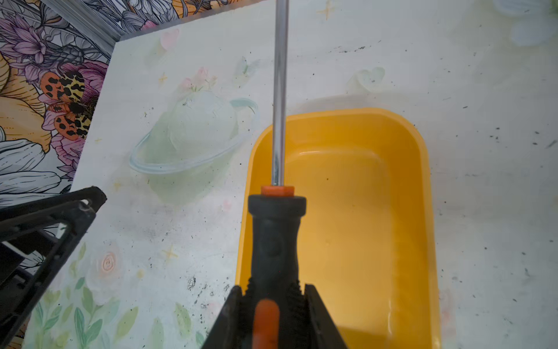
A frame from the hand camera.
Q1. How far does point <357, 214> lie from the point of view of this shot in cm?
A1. ~22.6 centimetres.

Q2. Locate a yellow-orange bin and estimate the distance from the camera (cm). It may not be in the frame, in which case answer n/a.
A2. <423, 211>, 15.4 centimetres

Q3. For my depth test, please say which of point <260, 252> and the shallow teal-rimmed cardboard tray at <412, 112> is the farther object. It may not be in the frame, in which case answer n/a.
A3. n/a

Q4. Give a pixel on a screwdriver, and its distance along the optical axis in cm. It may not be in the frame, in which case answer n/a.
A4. <276, 236>, 7.6 centimetres

